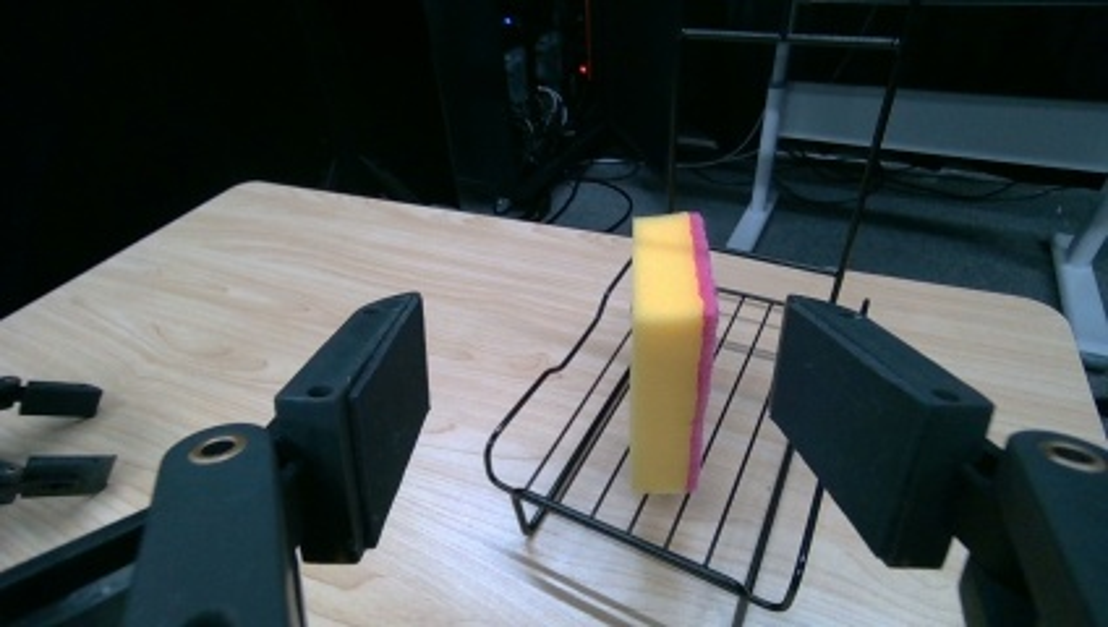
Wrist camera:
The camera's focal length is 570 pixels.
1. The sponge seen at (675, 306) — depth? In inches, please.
7.8 in.
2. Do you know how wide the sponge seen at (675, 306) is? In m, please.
0.028 m.
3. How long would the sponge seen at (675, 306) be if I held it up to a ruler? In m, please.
0.124 m.
